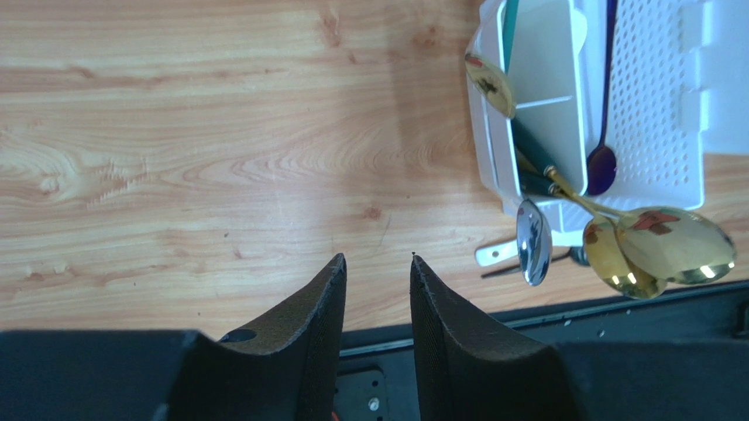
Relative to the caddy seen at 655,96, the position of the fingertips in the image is lower.
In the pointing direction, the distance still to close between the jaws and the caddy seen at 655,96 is 20 cm.
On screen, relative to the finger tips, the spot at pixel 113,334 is lower.
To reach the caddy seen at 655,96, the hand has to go right.
